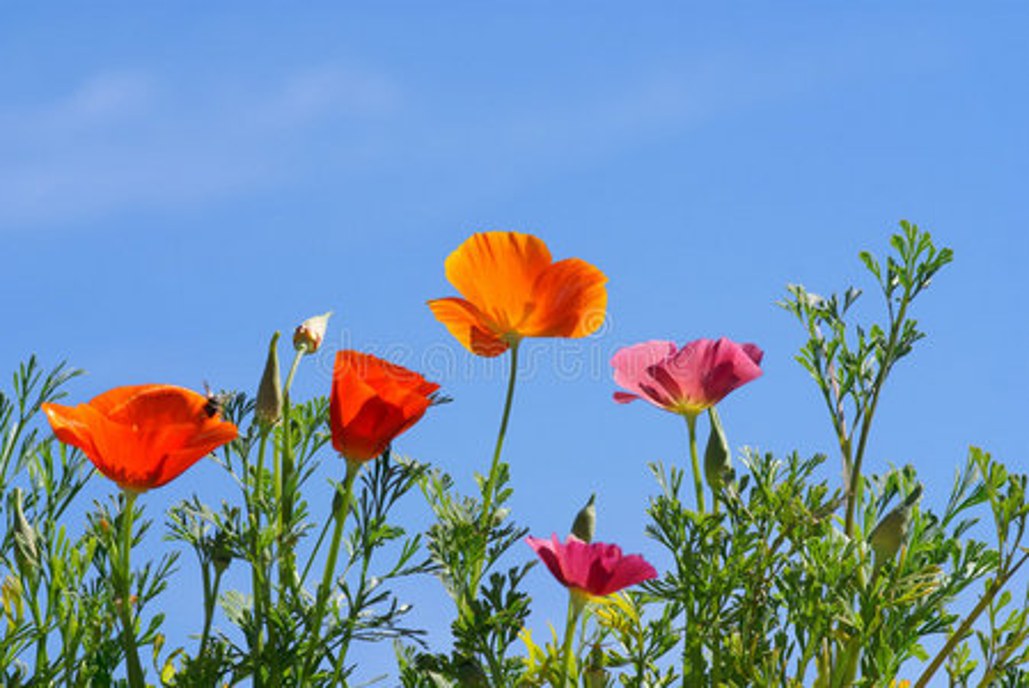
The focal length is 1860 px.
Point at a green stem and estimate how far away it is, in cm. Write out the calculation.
Location: (493, 473)
Endpoints: (464, 611), (519, 340)
Size in pixels = sqrt((519 - 464)^2 + (611 - 340)^2) = 277 px
Real size: about 9.3 cm
Depth = focal length * real size / size in pixels = 1860 * 9.3 / 277 = 62.4 cm
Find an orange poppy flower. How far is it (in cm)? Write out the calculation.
Location: (143, 432)
Endpoints: (53, 432), (237, 434)
Size in pixels = sqrt((237 - 53)^2 + (434 - 432)^2) = 184 px
Real size: about 6.1 cm
Depth = focal length * real size / size in pixels = 1860 * 6.1 / 184 = 61.7 cm
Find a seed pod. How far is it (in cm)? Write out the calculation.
Location: (892, 528)
Endpoints: (876, 569), (920, 485)
Size in pixels = sqrt((920 - 876)^2 + (569 - 485)^2) = 95 px
Real size: about 3.1 cm
Depth = focal length * real size / size in pixels = 1860 * 3.1 / 95 = 60.7 cm
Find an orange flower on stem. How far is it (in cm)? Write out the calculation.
Location: (516, 310)
Endpoints: (461, 608), (530, 237)
Size in pixels = sqrt((530 - 461)^2 + (608 - 237)^2) = 377 px
Real size: about 13.0 cm
Depth = focal length * real size / size in pixels = 1860 * 13.0 / 377 = 64.1 cm
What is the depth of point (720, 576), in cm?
61.9
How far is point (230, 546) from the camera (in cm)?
62.6
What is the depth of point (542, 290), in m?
0.639
